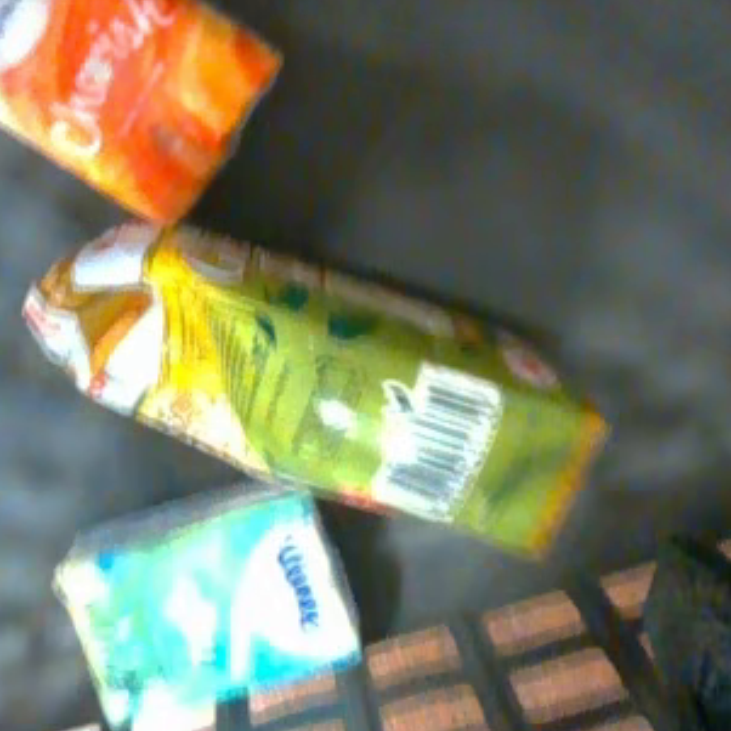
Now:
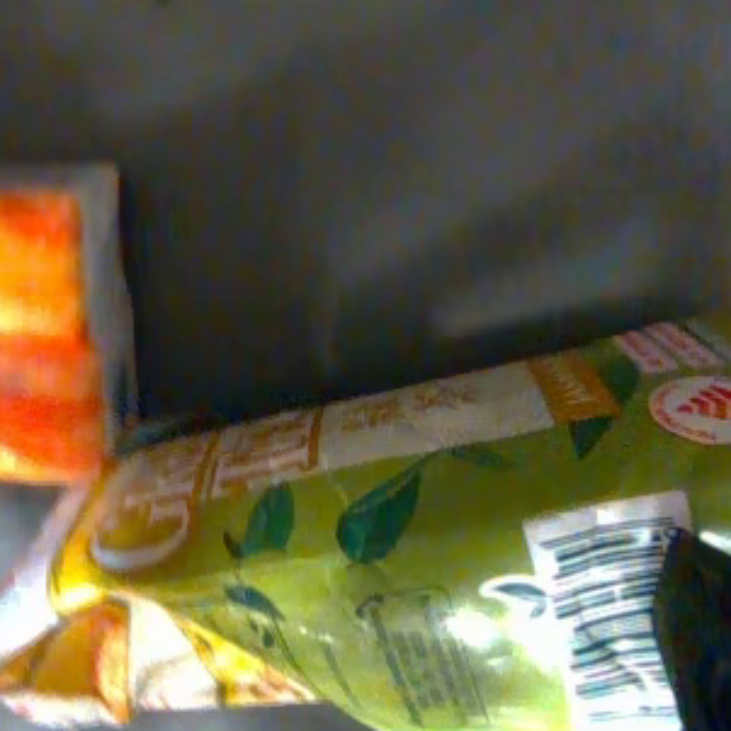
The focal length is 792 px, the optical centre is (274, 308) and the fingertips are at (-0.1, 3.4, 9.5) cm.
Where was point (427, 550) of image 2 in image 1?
[369, 350]
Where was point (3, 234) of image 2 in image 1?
[228, 55]
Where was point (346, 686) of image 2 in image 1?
[275, 404]
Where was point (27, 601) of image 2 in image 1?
[125, 261]
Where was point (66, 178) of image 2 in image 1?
[265, 45]
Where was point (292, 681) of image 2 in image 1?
[213, 402]
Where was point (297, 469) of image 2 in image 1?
[311, 282]
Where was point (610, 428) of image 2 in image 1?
[479, 350]
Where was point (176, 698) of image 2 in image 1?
[117, 388]
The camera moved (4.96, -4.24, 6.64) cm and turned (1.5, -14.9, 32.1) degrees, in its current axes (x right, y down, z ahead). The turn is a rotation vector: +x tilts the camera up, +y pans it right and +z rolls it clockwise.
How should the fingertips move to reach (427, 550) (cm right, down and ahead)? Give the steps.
Match in image 1: (369, 350)
Lens distortion: small
Corrected for the turn = (369, 350) rotated by (-1.5, 14.9, -32.1) degrees = (593, 253)
Disparity in y = 253 − 550 = -297 px
Pixels from centre = 253 − 308 = -55 px
Depth = (focal length × move down − pixels from centre × move ahead) / disparity = (792 × (-4.24) − (-55) × 6.64) / (-297) = (-3358.08 − (-365.2)) / (-297) = -2992.88 / (-297) = 10.1 cm
Right of the camera = (x − centre x) × depth / focal length = (427 − 274) × 10.1 / 792 = 2.0 cm
Down from the camera = (y − centre y) × depth / focal length = (550 − 308) × 10.1 / 792 = 3.1 cm
Offset = (right, down, depth) − fingertips = (2.0, 3.1, 10.1) − (-0.1, 3.4, 9.5) = (2.1, -0.3, 0.6) cm
Would the fingertips close on that exact spot? maybe
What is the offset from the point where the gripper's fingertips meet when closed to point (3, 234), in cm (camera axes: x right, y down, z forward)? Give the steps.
Match in image 1: (228, 55)
Lens distortion: small
Corrected for the turn = (228, 55) rotated by (-1.5, 14.9, -32.1) degrees = (303, 84)
Disparity in x = 303 − 3 = 300 px
Pixels from centre = 303 − 274 = 29 px
Depth = (focal length × move right − pixels from centre × move ahead) / disparity = (792 × 4.96 − 29 × 6.64) / 300 = (3928.32 − 192.56) / 300 = 3735.76 / 300 = 12.5 cm
Right of the camera = (x − centre x) × depth / focal length = (3 − 274) × 12.5 / 792 = -4.3 cm
Down from the camera = (y − centre y) × depth / focal length = (234 − 308) × 12.5 / 792 = -1.2 cm
Offset = (right, down, depth) − fingertips = (-4.3, -1.2, 12.5) − (-0.1, 3.4, 9.5) = (-4.2, -4.6, 3.0) cm
Would the fingertips close on that exact spot? no
